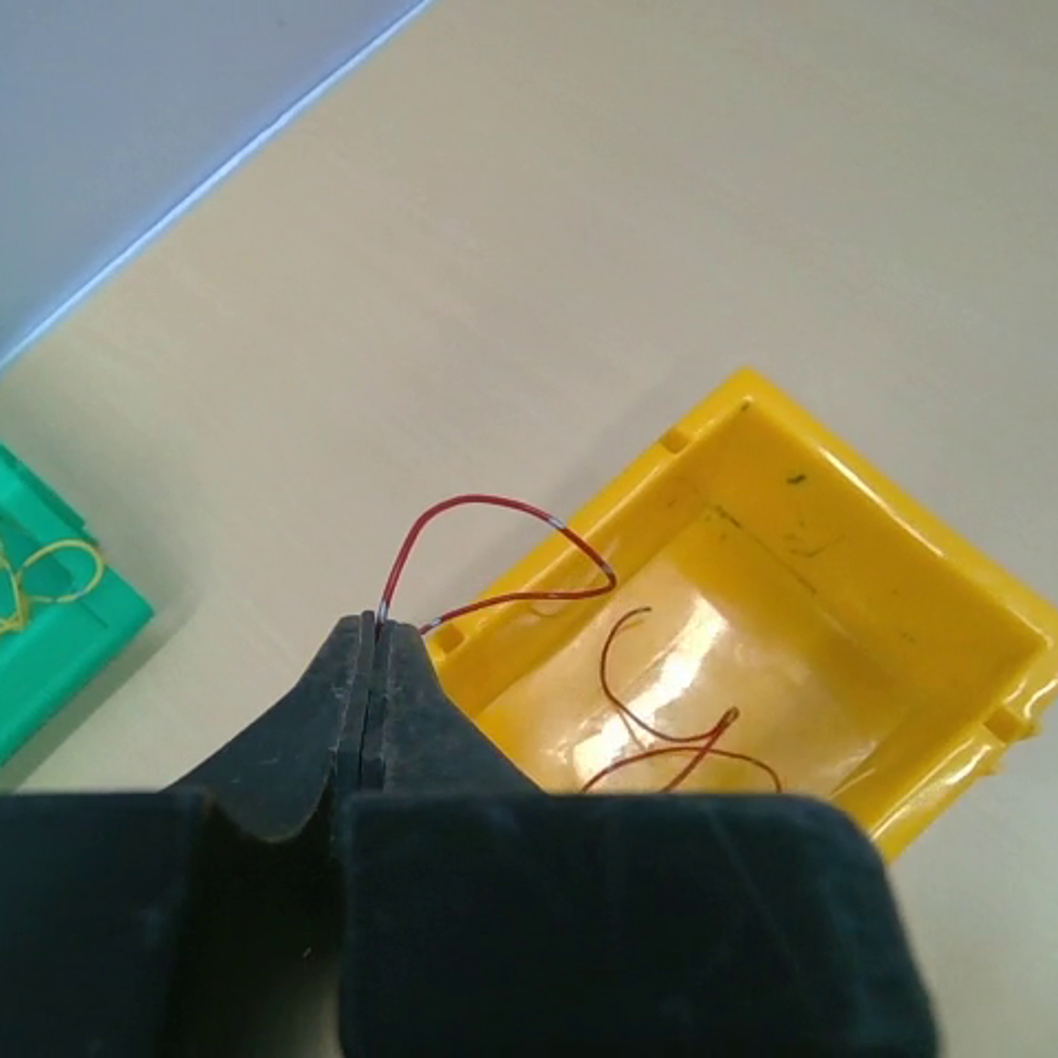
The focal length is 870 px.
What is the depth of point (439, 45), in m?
0.431
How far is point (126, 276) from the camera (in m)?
0.404
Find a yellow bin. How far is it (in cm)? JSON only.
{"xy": [880, 660], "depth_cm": 29.0}
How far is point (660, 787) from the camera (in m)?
0.290
